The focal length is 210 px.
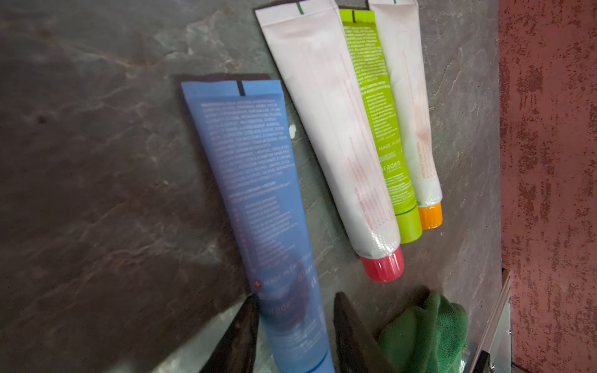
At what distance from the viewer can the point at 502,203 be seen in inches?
18.22

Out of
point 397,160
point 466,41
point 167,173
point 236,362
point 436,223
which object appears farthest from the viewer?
point 466,41

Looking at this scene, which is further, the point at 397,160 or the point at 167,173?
the point at 397,160

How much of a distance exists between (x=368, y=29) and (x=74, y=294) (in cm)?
19.3

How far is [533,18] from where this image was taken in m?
0.349

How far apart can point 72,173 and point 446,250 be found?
33.5cm

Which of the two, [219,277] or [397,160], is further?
[397,160]

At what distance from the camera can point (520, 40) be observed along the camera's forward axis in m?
0.367

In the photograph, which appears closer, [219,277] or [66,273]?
[66,273]

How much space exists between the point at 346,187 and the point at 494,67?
0.407 meters

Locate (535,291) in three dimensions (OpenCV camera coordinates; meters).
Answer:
(0.536, 0.223, 0.468)

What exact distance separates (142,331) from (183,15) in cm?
11.9

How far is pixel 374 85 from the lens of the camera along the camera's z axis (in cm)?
13.3

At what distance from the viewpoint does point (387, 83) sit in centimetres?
14.1

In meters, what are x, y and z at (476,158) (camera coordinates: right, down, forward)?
(0.268, -0.036, 0.312)

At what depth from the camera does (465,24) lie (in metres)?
0.259

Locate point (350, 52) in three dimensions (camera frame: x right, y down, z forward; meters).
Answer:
(0.033, -0.075, 0.127)

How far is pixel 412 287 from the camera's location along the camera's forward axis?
0.214 metres

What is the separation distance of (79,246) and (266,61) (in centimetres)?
10.4

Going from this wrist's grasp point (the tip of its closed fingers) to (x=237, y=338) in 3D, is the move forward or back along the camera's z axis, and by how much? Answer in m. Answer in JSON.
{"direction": "back", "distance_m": 0.026}

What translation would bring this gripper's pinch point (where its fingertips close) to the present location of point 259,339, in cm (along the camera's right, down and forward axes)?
(-2.0, 2.7, 1.7)

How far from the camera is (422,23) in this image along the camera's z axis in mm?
197

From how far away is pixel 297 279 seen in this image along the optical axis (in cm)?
10.0

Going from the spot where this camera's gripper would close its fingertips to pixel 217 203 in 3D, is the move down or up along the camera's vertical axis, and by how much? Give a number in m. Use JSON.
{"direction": "up", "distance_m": 0.043}

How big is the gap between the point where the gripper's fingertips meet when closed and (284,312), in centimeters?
0.8

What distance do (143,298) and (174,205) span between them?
1.38 inches

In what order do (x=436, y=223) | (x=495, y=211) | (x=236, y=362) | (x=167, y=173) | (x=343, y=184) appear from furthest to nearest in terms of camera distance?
(x=495, y=211), (x=436, y=223), (x=343, y=184), (x=167, y=173), (x=236, y=362)
